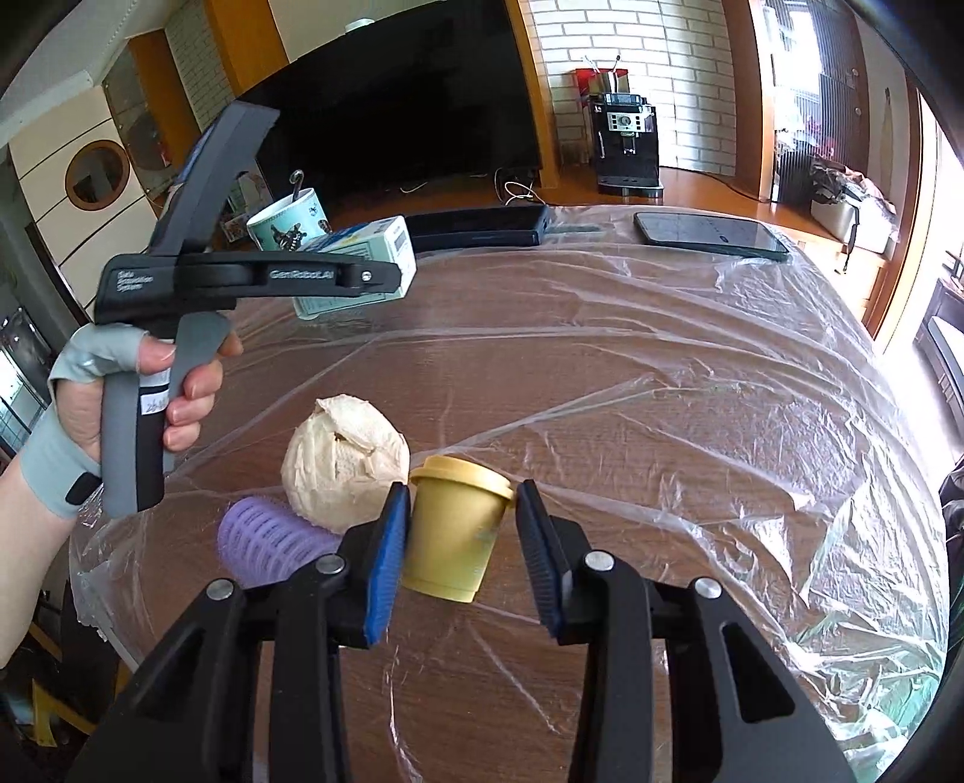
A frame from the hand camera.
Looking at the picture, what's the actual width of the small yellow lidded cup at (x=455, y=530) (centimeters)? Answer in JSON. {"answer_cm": 2.7}
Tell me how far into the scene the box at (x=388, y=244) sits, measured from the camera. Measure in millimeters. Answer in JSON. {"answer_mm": 203}
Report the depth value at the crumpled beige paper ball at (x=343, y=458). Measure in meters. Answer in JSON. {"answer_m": 0.137}
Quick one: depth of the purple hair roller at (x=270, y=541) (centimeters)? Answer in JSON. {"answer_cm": 11.8}
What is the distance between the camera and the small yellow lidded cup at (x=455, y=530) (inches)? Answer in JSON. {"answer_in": 4.2}
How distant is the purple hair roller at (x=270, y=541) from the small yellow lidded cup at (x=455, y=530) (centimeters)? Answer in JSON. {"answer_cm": 7.1}
